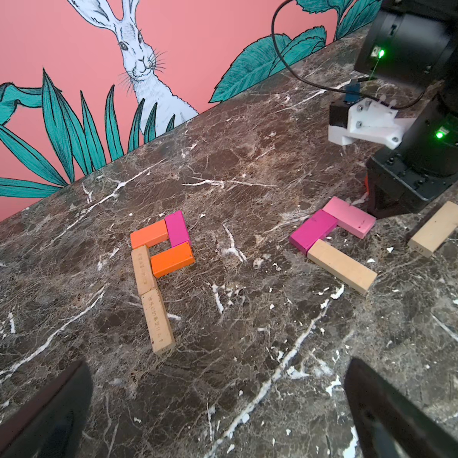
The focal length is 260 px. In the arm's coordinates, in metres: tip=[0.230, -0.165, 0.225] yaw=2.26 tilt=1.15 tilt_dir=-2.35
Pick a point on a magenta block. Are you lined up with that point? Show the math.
Magenta block: pixel (313, 231)
Where the gripper would land if lowered straight down: (261, 419)
Error right in the image ≈ 0.092 m
Error up in the image ≈ 0.190 m
Image right, in the arm's axes = (cos(yaw), sin(yaw)) = (cos(2.26), sin(2.26)) = (-0.636, 0.772)
Image up, in the arm's axes = (-sin(yaw), cos(yaw)) = (-0.772, -0.636)
Move = error right × image right + error up × image up = 0.092 × (-0.636, 0.772) + 0.190 × (-0.772, -0.636) = (-0.205, -0.050) m
Target = tip + move = (0.230, -0.165) + (-0.205, -0.050) = (0.025, -0.215) m
Distance to move = √((-0.205)² + (-0.050)²) = 0.211 m
Lined up (within 0.02 m)? 0.211 ≥ 0.02, so no
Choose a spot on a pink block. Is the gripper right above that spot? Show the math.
Pink block: pixel (349, 216)
Where the gripper would land if lowered straight down: (261, 419)
Error right in the image ≈ 0.139 m
Error up in the image ≈ 0.204 m
Image right, in the arm's axes = (cos(yaw), sin(yaw)) = (cos(2.26), sin(2.26)) = (-0.636, 0.772)
Image up, in the arm's axes = (-sin(yaw), cos(yaw)) = (-0.772, -0.636)
Move = error right × image right + error up × image up = 0.139 × (-0.636, 0.772) + 0.204 × (-0.772, -0.636) = (-0.246, -0.022) m
Target = tip + move = (0.230, -0.165) + (-0.246, -0.022) = (-0.016, -0.187) m
Distance to move = √((-0.246)² + (-0.022)²) = 0.247 m
Lined up (within 0.02 m)? 0.247 ≥ 0.02, so no
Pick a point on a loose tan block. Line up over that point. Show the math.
Loose tan block: pixel (438, 228)
Where the gripper would land if lowered straight down: (261, 419)
Error right in the image ≈ 0.229 m
Error up in the image ≈ 0.170 m
Image right, in the arm's axes = (cos(yaw), sin(yaw)) = (cos(2.26), sin(2.26)) = (-0.636, 0.772)
Image up, in the arm's axes = (-sin(yaw), cos(yaw)) = (-0.772, -0.636)
Move = error right × image right + error up × image up = 0.229 × (-0.636, 0.772) + 0.170 × (-0.772, -0.636) = (-0.277, 0.069) m
Target = tip + move = (0.230, -0.165) + (-0.277, 0.069) = (-0.047, -0.096) m
Distance to move = √((-0.277)² + 0.069²) = 0.285 m
Already lined up (within 0.02 m)? 0.285 ≥ 0.02, so no
